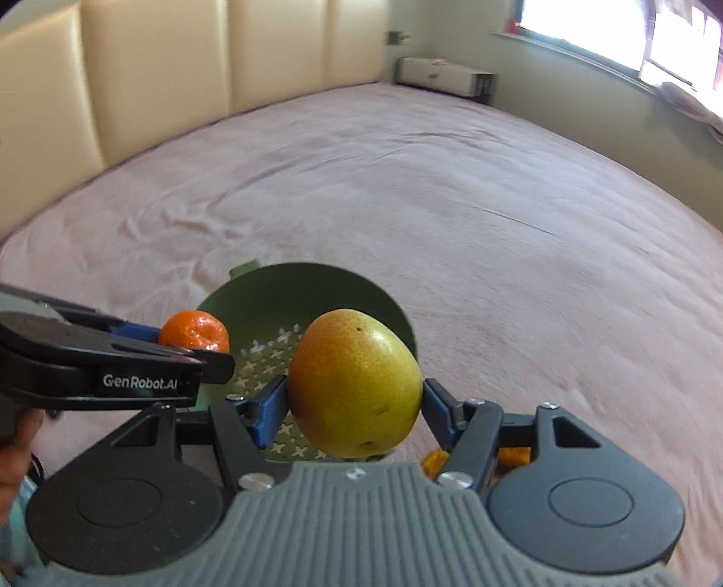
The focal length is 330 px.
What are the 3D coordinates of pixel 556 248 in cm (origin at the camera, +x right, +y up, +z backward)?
(33.6, 9.4, -49.7)

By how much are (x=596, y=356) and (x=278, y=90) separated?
122.6 cm

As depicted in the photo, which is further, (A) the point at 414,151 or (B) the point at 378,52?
(B) the point at 378,52

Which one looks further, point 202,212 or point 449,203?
point 449,203

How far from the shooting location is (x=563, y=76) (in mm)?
1343

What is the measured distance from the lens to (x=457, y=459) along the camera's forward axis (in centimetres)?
6.6

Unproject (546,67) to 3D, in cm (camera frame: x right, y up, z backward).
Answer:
(109.7, 137.2, -137.5)

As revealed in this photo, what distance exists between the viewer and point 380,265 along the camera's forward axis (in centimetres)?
44.2

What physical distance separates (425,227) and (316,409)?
1.462 ft

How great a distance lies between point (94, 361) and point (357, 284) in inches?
9.73

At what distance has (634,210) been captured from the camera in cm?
66.3

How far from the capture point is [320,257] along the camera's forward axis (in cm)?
44.5

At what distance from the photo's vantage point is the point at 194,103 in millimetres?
800

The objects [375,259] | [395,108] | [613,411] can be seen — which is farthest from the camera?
[395,108]

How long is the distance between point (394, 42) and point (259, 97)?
105.9 cm

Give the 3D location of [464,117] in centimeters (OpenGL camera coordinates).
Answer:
(38.5, 67.1, -104.3)

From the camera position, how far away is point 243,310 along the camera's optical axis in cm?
31.5

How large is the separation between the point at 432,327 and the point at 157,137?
0.923 metres

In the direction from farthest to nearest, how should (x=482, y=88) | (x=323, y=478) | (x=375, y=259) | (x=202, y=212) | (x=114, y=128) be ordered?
(x=482, y=88) > (x=114, y=128) > (x=202, y=212) > (x=375, y=259) > (x=323, y=478)

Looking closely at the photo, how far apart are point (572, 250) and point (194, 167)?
0.789 metres

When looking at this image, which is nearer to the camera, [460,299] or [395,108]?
[460,299]

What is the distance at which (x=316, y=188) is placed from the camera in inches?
23.11

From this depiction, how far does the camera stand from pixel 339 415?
111 millimetres
